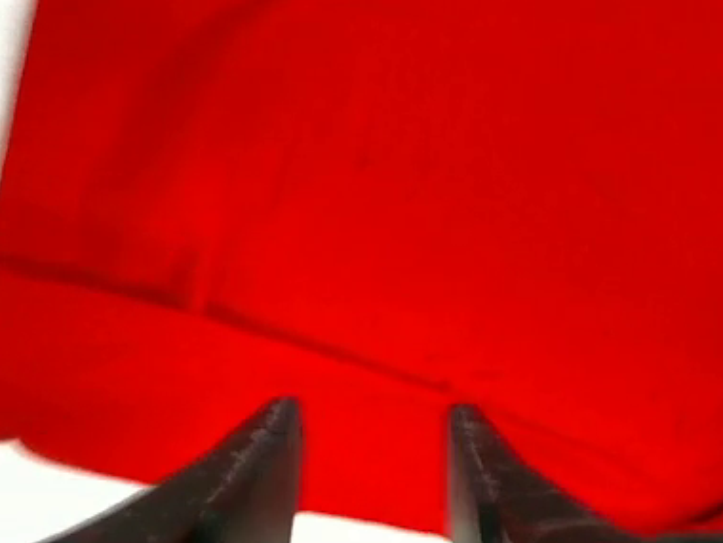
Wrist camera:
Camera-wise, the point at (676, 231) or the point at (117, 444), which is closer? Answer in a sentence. In this photo, of the point at (676, 231) and the point at (117, 444), the one closer to the camera is the point at (117, 444).
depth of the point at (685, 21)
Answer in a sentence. The depth at the point at (685, 21) is 303 millimeters.
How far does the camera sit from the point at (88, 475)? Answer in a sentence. By my estimate, the point at (88, 475) is 265 millimeters from the camera.
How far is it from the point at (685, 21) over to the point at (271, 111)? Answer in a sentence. The 3D distance between the point at (685, 21) and the point at (271, 111) comes to 175 millimeters.
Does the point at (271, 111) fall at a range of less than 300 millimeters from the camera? yes
